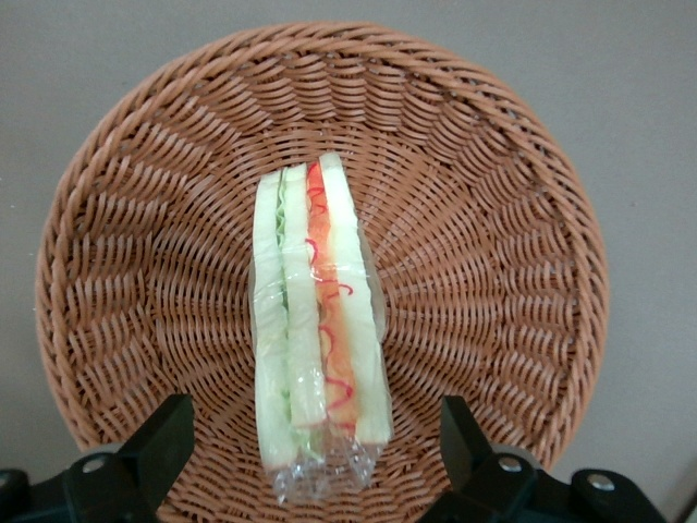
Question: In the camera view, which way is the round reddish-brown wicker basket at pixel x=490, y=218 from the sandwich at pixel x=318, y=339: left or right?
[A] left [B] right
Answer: [B] right

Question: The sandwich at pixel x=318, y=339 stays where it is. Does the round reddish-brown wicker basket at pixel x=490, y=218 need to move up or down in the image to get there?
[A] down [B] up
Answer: [A] down

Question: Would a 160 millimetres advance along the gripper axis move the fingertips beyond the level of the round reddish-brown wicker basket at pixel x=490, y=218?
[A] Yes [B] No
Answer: [A] Yes

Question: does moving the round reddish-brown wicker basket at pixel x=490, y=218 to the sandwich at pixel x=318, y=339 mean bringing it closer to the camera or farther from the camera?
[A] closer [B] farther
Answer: [A] closer

